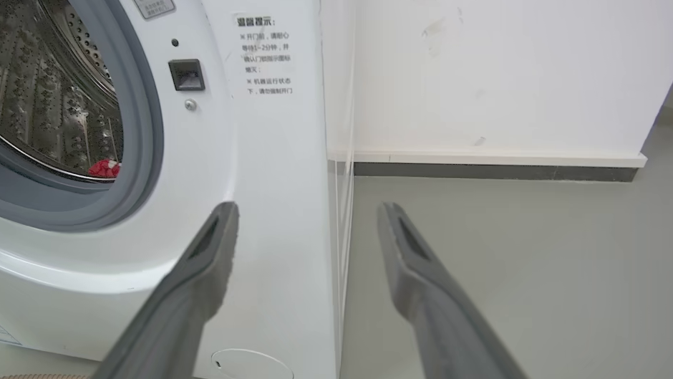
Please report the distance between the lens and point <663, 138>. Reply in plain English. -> Looks like 106.4 cm.
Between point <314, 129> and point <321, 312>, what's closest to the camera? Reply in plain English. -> That would be point <314, 129>.
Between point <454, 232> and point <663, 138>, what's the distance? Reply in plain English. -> ~76.8 cm
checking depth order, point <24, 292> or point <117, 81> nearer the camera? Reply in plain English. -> Point <117, 81> is in front.
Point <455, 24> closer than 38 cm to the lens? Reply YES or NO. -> NO
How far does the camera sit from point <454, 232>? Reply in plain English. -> I'd say 79.9 cm.
